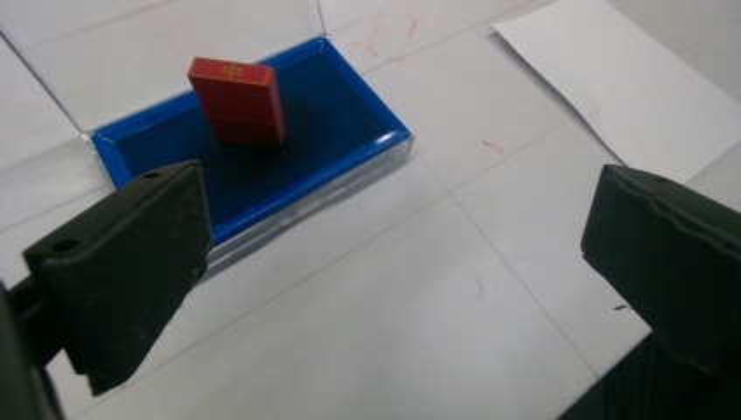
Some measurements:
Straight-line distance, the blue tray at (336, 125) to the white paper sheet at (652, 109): 20 centimeters.
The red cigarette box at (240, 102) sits 16 centimeters from the camera.
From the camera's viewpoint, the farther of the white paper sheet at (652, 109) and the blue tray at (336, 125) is the white paper sheet.
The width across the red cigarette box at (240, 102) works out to 3 centimeters.
